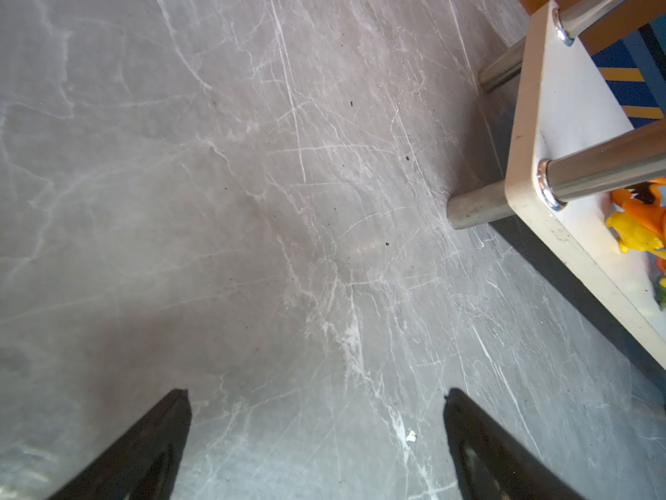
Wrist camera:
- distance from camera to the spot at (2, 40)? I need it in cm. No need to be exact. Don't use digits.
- ten centimetres
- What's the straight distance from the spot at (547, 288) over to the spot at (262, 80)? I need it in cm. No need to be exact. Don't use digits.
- thirty-two centimetres
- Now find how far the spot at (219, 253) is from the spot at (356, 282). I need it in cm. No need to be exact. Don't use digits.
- eight centimetres
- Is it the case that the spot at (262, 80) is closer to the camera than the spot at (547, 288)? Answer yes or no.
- yes
